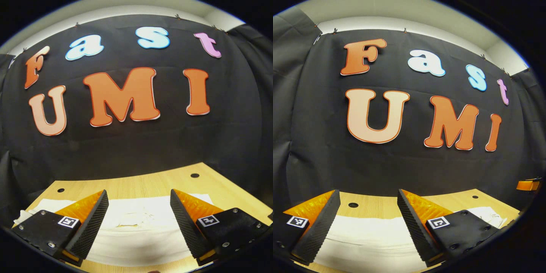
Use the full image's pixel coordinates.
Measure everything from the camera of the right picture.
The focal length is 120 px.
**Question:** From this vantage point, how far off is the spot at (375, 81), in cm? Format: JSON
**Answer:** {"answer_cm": 56.9}

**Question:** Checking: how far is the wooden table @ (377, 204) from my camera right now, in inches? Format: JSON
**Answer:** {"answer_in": 21.3}

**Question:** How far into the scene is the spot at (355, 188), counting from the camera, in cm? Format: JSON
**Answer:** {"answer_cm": 59.9}

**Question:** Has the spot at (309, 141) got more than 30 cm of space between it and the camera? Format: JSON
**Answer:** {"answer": true}

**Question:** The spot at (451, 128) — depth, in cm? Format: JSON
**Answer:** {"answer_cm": 69.4}

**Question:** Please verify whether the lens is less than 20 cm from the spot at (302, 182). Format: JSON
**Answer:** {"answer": false}

